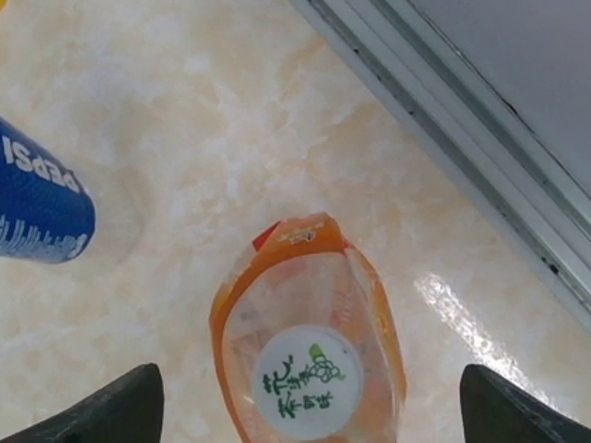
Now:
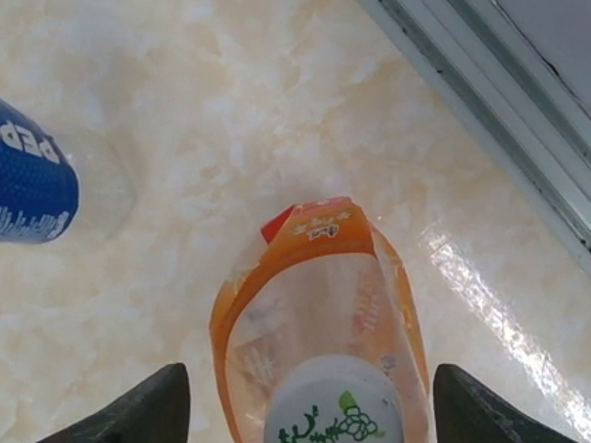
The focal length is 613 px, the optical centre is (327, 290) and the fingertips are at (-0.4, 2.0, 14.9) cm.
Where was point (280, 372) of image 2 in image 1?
[265, 342]
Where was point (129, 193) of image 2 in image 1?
[136, 223]
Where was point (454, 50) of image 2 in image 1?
[424, 94]
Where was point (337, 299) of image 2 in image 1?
[317, 297]
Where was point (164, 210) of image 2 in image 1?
[168, 237]
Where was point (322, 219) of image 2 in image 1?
[302, 228]
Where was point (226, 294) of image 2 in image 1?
[222, 292]
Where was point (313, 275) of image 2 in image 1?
[295, 275]
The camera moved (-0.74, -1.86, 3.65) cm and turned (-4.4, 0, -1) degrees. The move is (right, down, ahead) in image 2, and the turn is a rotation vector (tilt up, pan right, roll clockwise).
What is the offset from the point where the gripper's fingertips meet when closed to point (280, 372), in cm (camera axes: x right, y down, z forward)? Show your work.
Match in image 1: (265, 342)
Lens distortion: small
Corrected for the turn = (265, 342) rotated by (4.4, 0, 1) degrees = (265, 294)
Shift in y = 294 - 372 = -78 px
Pixels from centre = 294 - 290 = 4 px
Depth = (focal length * move down - pixels from centre * move ahead) / shift = (613 * (-1.86) - 4 * 3.65) / (-78) = (-1140.18 - 14.6) / (-78) = -1154.78 / (-78) = 14.8 cm
Right of the camera = (x - centre x) * depth / focal length = (280 - 327) * 14.8 / 613 = -1.1 cm
Down from the camera = (y - centre y) * depth / focal length = (372 - 290) * 14.8 / 613 = 2.0 cm
Offset = (right, down, depth) - fingertips = (-1.1, 2.0, 14.8) - (-0.4, 2.0, 14.9) = (-0.7, 0.0, -0.1) cm
Between the fingers? yes
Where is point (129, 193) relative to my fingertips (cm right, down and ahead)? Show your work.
Match in image 1: (136, 223)
Lens distortion: small
Corrected for the turn = (136, 223) rotated by (4.4, 0, 1) degrees = (135, 171)
Shift in y = 171 - 193 = -22 px
Pixels from centre = 171 - 290 = -119 px
Depth = (focal length * move down - pixels from centre * move ahead) / shift = (613 * (-1.86) - (-119) * 3.65) / (-22) = (-1140.18 - (-434.35)) / (-22) = -705.83 / (-22) = 32.1 cm
Right of the camera = (x - centre x) * depth / focal length = (129 - 327) * 32.1 / 613 = -10.4 cm
Down from the camera = (y - centre y) * depth / focal length = (193 - 290) * 32.1 / 613 = -5.1 cm
Offset = (right, down, depth) - fingertips = (-10.4, -5.1, 32.1) - (-0.4, 2.0, 14.9) = (-10.0, -7.1, 17.2) cm
Between the fingers? no
